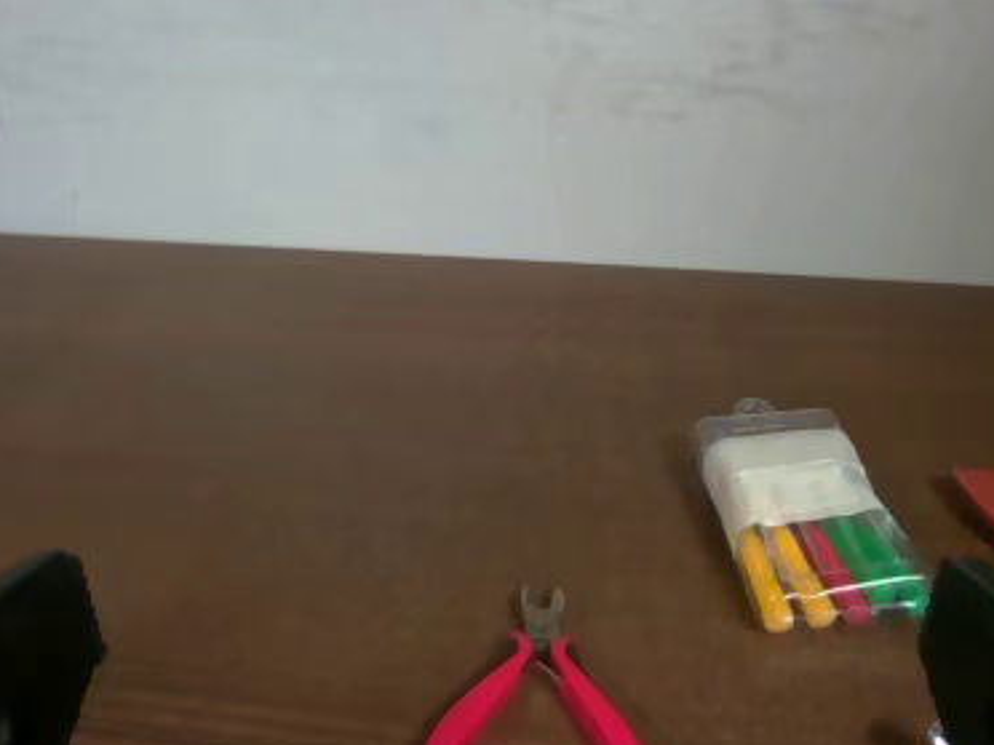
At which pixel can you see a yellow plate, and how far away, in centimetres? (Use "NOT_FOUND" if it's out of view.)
NOT_FOUND

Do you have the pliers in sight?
yes

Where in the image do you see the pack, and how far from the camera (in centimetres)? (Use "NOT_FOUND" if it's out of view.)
(808, 522), 35 cm

